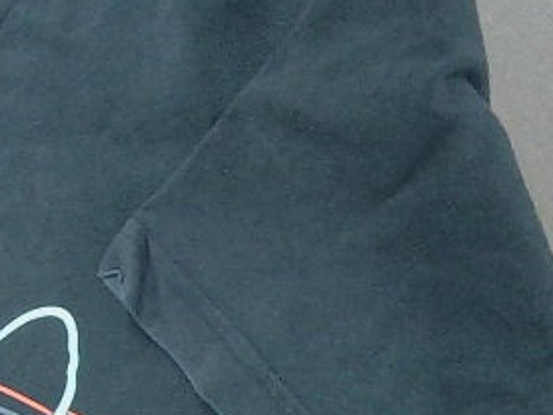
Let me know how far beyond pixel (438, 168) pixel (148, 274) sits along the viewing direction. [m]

0.044

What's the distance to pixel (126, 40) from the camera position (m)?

0.347

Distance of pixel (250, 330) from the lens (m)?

0.306

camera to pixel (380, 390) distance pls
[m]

0.282

